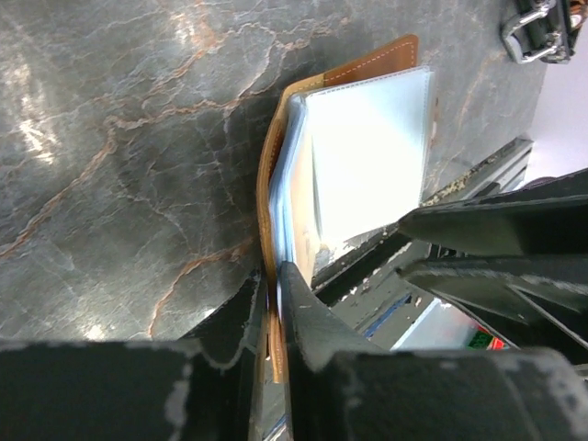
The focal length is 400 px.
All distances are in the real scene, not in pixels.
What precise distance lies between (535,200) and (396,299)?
237 millimetres

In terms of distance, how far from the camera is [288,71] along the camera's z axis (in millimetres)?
177

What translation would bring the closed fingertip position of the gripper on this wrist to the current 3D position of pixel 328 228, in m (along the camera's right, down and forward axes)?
(0.025, -0.015, 0.052)

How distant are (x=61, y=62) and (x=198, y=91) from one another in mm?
48

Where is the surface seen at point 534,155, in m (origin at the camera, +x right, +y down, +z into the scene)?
(0.406, -0.110, 0.685)

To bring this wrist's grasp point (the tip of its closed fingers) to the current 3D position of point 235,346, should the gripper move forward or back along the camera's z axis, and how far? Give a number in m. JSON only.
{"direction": "back", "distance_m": 0.076}

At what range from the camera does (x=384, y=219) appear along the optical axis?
0.226 metres

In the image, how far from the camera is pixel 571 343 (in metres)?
0.160

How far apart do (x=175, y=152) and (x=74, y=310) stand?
0.210 ft

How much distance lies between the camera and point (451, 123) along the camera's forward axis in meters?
0.355

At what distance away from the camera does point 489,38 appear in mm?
364

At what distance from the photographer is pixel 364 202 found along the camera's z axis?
0.681 ft

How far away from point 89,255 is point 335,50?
14.8 cm

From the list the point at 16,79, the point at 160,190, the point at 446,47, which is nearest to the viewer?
the point at 16,79

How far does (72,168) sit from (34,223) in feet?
0.063

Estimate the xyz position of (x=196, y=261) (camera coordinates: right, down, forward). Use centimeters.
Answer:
(-4.2, 1.7, 16.7)

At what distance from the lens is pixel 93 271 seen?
132 mm

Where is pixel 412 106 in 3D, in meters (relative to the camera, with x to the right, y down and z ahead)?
(0.056, -0.054, 0.189)

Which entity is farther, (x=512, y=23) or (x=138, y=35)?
(x=512, y=23)

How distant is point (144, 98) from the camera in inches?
5.06

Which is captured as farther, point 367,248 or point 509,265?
point 367,248

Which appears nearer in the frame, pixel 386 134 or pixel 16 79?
pixel 16 79

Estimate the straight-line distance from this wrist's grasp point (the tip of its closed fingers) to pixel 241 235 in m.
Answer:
0.041

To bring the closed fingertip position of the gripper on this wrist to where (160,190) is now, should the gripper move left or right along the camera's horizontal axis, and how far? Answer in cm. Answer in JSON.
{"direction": "left", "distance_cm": 4.1}

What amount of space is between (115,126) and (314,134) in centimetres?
7.9

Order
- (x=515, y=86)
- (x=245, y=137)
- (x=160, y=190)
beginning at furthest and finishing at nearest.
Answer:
(x=515, y=86) → (x=245, y=137) → (x=160, y=190)

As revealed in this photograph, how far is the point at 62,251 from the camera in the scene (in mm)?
122
